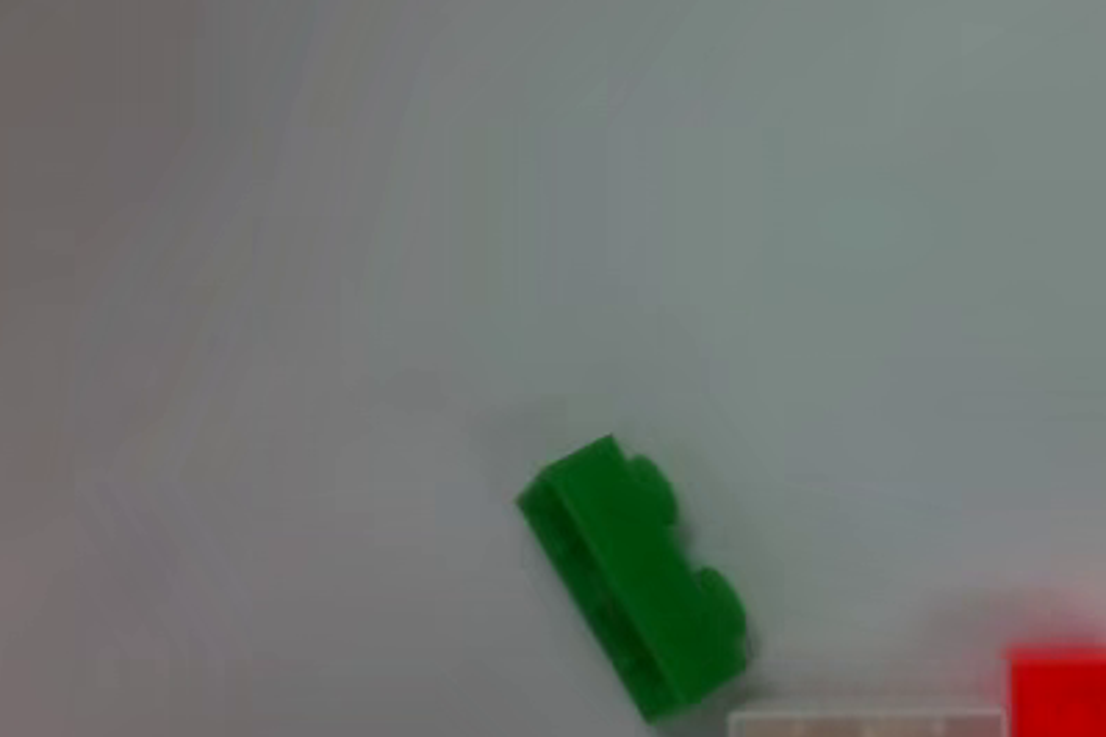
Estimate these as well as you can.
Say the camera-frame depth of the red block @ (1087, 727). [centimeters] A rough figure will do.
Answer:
19 cm.
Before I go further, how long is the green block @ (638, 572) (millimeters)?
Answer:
32 mm.
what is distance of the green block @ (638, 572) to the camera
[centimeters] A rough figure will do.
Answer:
19 cm.
